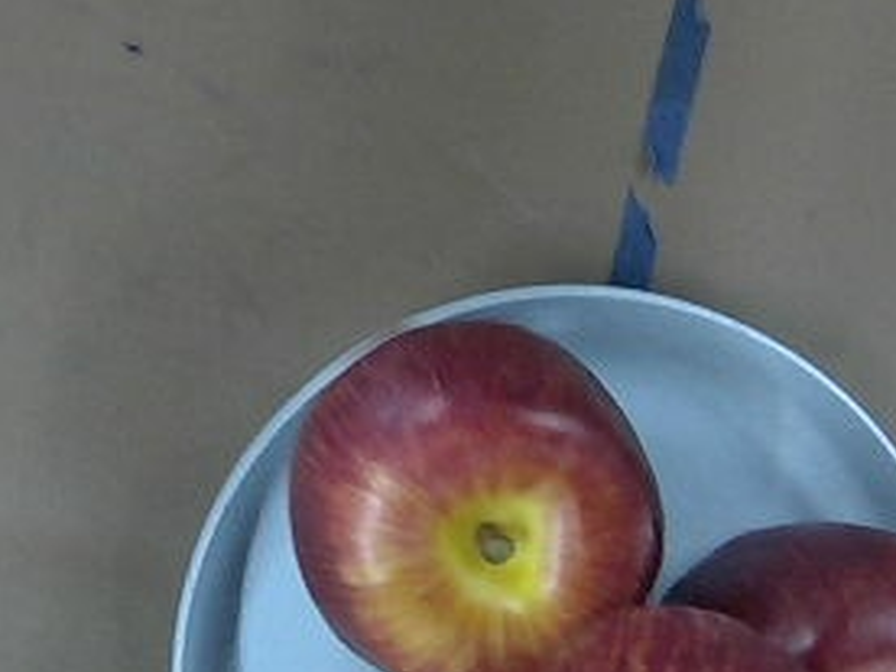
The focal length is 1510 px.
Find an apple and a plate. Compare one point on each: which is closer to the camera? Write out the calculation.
Apple: at (475, 488), depth ≈ 28.8 cm
Plate: at (754, 439), depth ≈ 35.4 cm
Compare the depths: 28.8 < 35.4
Answer: apple
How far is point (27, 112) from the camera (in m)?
0.356
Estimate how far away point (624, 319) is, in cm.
33.9
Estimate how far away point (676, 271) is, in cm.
35.5
